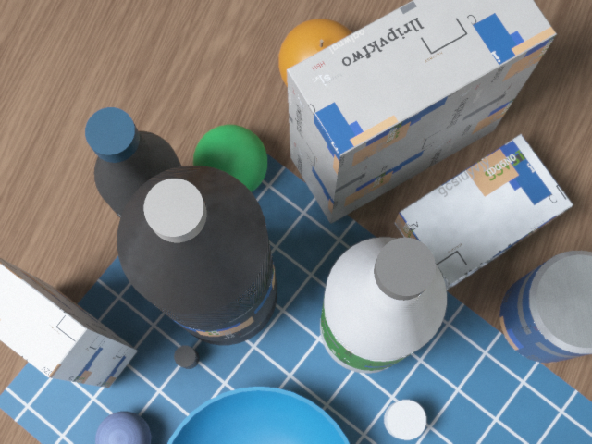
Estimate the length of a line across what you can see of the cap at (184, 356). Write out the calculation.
True span ≈ 2.1 cm
Endpoints: (175, 351), (198, 363)
Span in pixels = √((198 - 175)² + (363 - 351)²) = 26 px
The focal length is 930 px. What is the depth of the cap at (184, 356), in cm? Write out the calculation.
Depth = focal length · true span / span in pixels = 930 · 2.1 / 26 = 75.1 cm
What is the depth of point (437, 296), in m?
0.562
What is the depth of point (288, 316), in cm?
76.5
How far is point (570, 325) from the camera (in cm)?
65.2
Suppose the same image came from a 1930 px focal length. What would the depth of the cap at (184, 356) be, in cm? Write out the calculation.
Depth = focal length · true span / span in pixels = 1930 · 2.1 / 26 = 155.9 cm
